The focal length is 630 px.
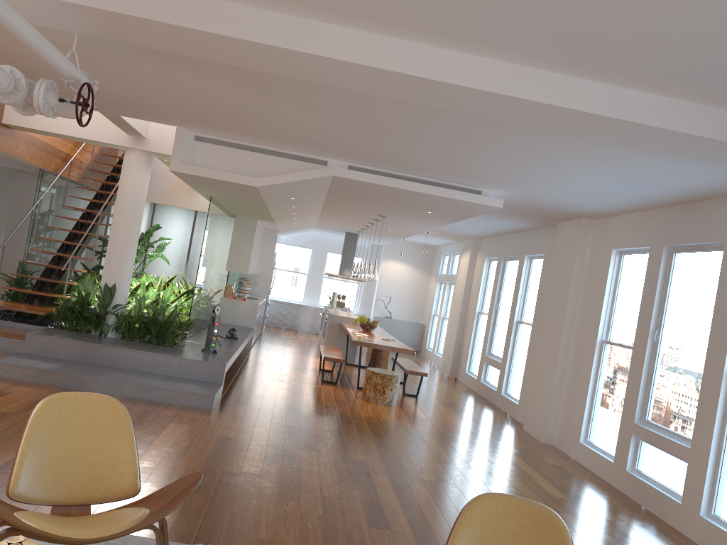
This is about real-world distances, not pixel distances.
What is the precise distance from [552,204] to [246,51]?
441cm

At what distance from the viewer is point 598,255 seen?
282 inches

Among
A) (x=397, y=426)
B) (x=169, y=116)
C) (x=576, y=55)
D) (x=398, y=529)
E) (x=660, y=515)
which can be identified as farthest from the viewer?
(x=397, y=426)

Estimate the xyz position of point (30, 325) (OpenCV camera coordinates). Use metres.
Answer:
(-3.78, 0.60, 7.14)

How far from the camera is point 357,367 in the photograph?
1110 centimetres

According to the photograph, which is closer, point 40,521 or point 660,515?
point 40,521

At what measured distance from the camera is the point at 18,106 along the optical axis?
369 centimetres

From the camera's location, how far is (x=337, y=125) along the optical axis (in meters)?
5.05

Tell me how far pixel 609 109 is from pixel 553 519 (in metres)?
2.16

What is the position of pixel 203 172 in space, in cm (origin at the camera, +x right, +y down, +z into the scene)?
(-160, -100, 628)

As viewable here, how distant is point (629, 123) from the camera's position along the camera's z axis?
11.4 feet

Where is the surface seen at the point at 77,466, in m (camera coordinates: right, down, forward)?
(-1.33, 0.90, 2.91)

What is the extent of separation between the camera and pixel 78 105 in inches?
147

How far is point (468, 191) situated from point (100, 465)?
4787 millimetres

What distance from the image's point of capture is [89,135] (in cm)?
725

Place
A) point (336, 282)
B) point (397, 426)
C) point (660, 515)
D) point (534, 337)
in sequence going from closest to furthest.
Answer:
point (660, 515) < point (397, 426) < point (534, 337) < point (336, 282)

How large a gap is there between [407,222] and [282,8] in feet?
21.5

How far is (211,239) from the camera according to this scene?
8.86m

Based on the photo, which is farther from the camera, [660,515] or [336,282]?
[336,282]

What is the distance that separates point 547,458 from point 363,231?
7.03 metres

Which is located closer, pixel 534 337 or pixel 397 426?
pixel 397 426

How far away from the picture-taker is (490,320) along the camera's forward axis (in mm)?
10639

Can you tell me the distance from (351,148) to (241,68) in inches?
77.2
